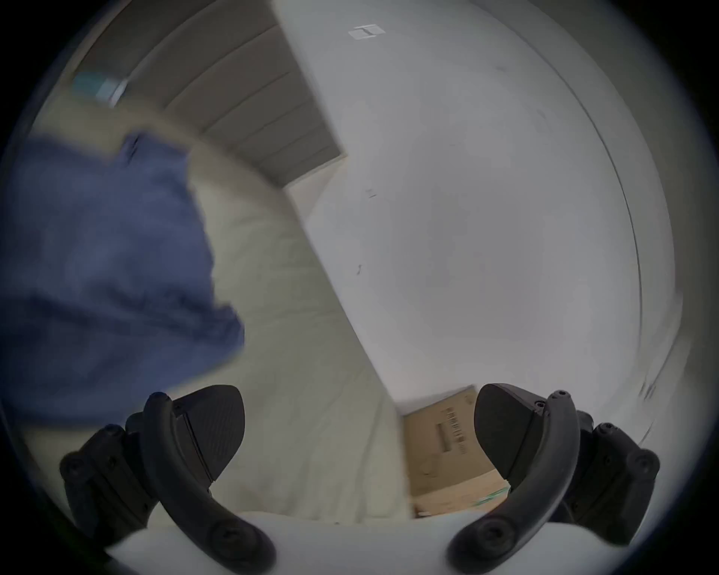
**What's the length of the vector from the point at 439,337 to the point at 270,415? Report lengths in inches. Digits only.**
38.5

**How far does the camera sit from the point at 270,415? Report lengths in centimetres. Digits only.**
32.0

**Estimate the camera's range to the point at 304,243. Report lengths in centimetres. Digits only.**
101.9

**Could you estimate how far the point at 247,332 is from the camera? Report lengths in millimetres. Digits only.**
385

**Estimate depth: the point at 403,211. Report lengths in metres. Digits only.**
1.021

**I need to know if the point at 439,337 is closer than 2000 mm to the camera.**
Yep

